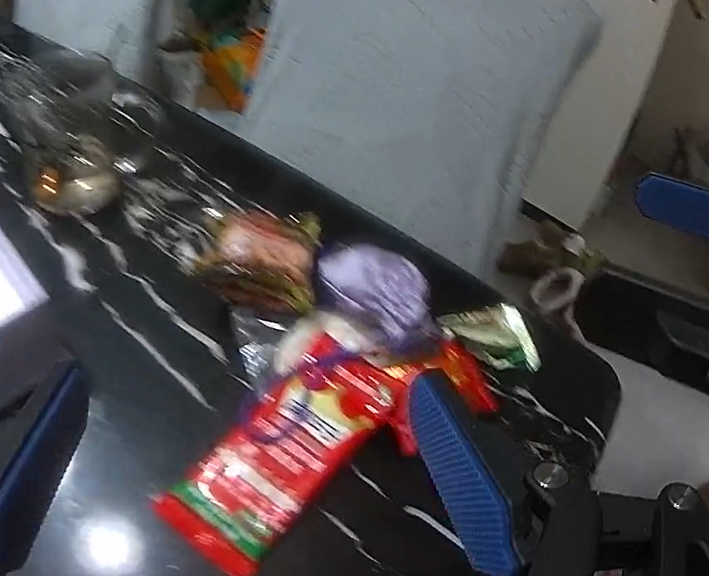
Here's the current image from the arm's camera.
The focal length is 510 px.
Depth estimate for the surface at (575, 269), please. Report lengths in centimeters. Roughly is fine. Maybe 148 centimeters.
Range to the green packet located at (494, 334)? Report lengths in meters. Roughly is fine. Roughly 0.32 meters from the viewpoint.
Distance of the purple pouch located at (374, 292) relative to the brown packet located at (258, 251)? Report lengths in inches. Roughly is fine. Straight line: 3 inches.
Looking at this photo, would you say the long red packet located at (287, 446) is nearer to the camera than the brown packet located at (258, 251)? yes
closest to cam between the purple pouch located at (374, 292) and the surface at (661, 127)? The purple pouch located at (374, 292) is nearer.
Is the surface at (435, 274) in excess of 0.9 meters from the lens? no
